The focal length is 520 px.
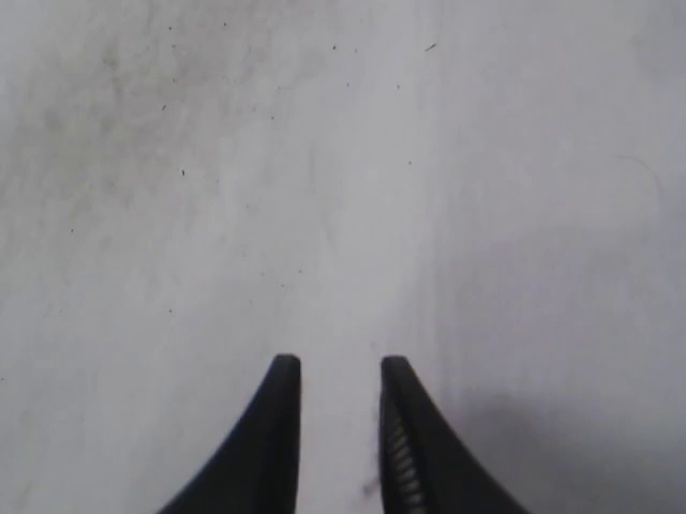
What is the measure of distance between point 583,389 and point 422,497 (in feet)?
0.258

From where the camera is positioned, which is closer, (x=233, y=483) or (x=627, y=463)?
(x=233, y=483)

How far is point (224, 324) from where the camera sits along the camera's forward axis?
0.610 ft

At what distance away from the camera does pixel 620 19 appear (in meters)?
0.159

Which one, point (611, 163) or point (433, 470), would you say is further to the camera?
point (611, 163)

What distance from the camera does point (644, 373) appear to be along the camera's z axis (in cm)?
13.5

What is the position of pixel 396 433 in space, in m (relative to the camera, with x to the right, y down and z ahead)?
(0.009, 0.036, 0.098)

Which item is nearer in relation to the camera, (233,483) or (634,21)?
(233,483)

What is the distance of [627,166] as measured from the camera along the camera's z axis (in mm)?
150

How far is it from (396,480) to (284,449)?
0.022 m

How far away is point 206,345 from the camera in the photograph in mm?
187

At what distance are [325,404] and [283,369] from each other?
0.185 feet

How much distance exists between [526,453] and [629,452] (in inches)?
0.95

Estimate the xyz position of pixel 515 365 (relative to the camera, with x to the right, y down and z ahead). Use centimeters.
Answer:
(4.6, 3.5, 14.6)

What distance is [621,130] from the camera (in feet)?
0.503

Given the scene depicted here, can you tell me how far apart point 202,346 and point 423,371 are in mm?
79

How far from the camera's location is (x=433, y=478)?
3.21 inches

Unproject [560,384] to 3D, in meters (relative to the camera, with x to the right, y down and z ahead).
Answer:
(0.056, 0.039, 0.141)

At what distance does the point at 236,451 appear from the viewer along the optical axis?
3.41 inches

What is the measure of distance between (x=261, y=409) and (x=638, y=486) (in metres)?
0.096

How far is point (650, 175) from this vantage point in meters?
0.147
